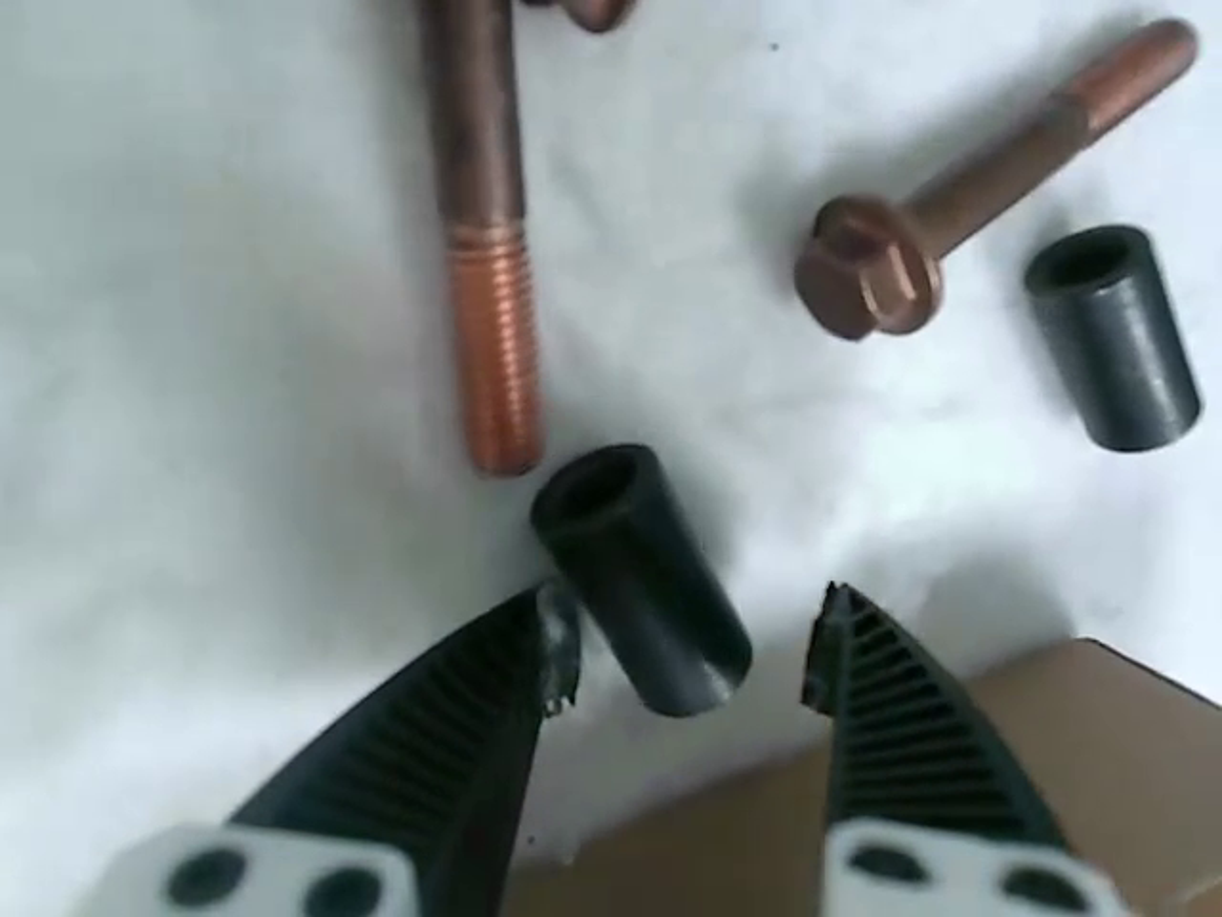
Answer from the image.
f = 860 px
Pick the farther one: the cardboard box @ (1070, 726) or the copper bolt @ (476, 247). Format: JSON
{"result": "cardboard box"}
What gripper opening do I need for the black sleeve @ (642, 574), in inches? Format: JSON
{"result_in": 0.7}
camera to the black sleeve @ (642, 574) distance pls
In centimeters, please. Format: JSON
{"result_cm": 11.1}
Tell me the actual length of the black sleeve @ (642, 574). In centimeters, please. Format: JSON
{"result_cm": 4.0}
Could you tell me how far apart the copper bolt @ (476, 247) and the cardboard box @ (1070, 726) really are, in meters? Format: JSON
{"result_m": 0.125}
